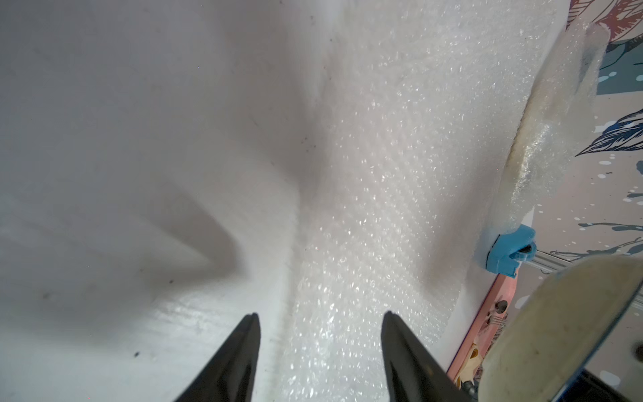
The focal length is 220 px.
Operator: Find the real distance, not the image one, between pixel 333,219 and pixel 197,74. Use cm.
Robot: 9.3 cm
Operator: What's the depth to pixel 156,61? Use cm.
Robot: 7.1 cm
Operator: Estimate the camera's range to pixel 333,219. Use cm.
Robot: 13.6 cm
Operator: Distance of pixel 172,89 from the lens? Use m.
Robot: 0.076 m
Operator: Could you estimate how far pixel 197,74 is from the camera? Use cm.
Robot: 7.9 cm
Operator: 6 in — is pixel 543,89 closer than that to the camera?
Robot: No
